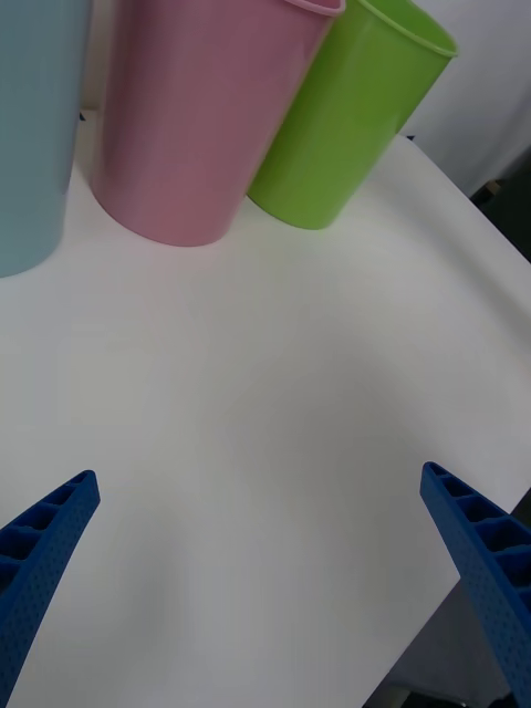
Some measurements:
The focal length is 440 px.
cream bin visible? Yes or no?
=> no
Tell me the distance from the camera to the green bin located at (349, 122). Report lengths in inches. Roughly is fine. Leave out the unit. Write "null" for anything that's not in the picture.
=> 18
Which is nearer to the camera, would you say: the spot at pixel (219, 647) or the spot at pixel (410, 416)?
=> spot at pixel (219, 647)
